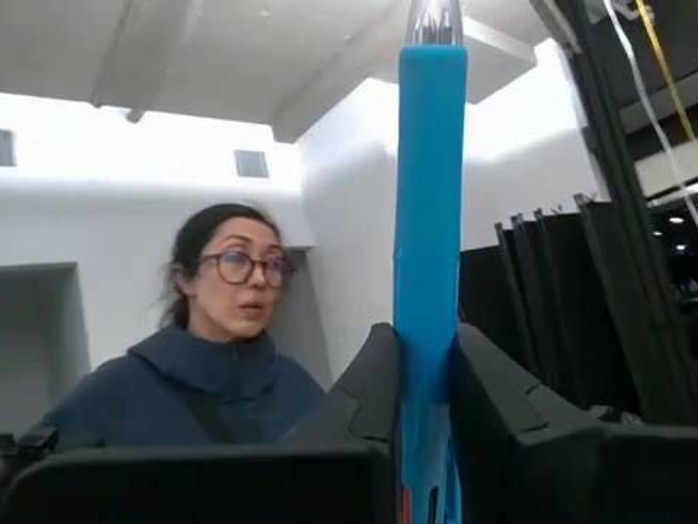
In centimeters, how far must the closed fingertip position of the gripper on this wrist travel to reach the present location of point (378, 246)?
378.9

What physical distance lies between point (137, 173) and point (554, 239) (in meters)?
3.27

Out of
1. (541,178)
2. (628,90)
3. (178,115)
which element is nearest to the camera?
(541,178)

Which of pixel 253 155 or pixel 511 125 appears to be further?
pixel 253 155

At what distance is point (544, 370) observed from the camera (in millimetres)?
3042

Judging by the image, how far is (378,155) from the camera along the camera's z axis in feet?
13.07

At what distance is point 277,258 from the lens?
67.0 centimetres

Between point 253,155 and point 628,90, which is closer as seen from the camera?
point 628,90

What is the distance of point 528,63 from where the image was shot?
3.72m

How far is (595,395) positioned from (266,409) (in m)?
2.80

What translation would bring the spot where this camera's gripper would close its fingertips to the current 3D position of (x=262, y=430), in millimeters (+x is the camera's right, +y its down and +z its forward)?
(-141, 224, 579)

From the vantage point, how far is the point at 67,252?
3501mm

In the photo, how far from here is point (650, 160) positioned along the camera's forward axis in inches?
142.42

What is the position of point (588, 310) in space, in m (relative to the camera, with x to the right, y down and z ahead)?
(1.570, 0.320, 2.989)

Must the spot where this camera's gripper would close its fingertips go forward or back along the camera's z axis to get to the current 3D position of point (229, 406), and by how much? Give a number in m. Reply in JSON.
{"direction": "forward", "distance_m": 0.580}

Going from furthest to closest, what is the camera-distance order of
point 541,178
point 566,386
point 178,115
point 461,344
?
point 178,115 > point 541,178 > point 566,386 > point 461,344

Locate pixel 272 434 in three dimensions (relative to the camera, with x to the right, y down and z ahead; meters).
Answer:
(-0.110, 0.250, 0.689)

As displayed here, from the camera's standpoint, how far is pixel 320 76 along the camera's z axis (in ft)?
13.98

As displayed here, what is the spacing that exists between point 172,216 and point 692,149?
4.17 metres

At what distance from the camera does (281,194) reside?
461.9 cm

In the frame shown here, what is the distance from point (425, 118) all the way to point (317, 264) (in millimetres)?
4358

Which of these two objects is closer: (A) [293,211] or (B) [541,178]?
(B) [541,178]

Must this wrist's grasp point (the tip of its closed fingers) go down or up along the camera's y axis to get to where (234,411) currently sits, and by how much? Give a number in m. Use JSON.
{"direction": "down", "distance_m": 0.196}

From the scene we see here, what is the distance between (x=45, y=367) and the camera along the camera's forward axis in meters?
3.53

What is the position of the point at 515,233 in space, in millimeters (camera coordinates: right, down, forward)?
(1176, -200, 3256)

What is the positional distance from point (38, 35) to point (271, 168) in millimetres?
2036

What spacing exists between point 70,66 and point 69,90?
0.27 metres
